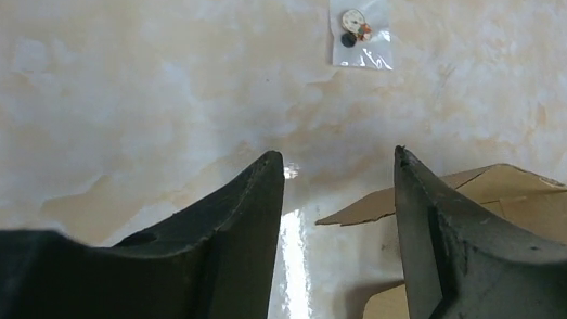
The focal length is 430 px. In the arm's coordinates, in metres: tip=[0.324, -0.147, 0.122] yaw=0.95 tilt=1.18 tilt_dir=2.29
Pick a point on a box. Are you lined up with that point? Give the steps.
Box: pixel (502, 197)
Going straight down, the gripper lands at: (246, 180)
Offset right in the image ≈ 0.107 m
Offset up in the image ≈ -0.011 m
Image right, in the arm's axes = (cos(yaw), sin(yaw)) = (cos(0.95), sin(0.95)) = (0.582, 0.813)
Image up, in the arm's axes = (-sin(yaw), cos(yaw)) = (-0.813, 0.582)
Move = offset right × image right + offset up × image up = 0.107 × (0.582, 0.813) + (-0.011) × (-0.813, 0.582) = (0.071, 0.081) m
Goal = tip + move = (0.324, -0.147) + (0.071, 0.081) = (0.395, -0.066) m
Distance to move = √(0.071² + 0.081²) = 0.108 m
Lined up (within 0.02 m)? 0.108 ≥ 0.02, so no
